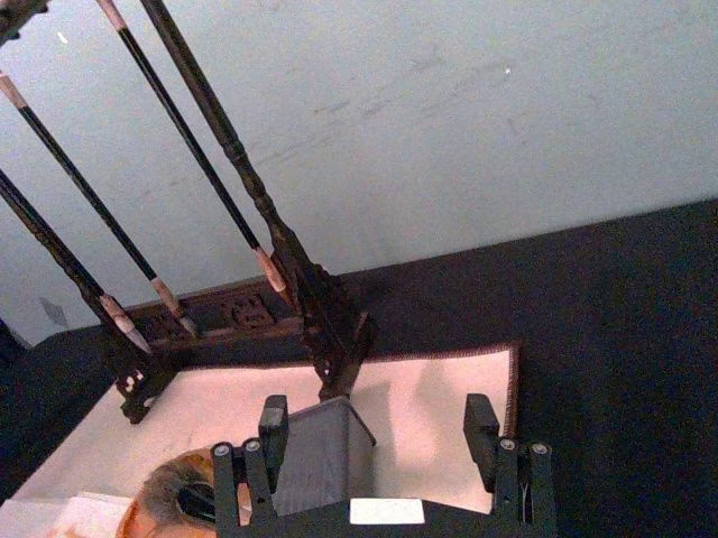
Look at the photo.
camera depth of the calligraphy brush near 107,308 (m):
0.424
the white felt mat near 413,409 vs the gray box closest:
gray box
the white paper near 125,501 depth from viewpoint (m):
0.359
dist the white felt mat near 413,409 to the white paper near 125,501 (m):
0.252
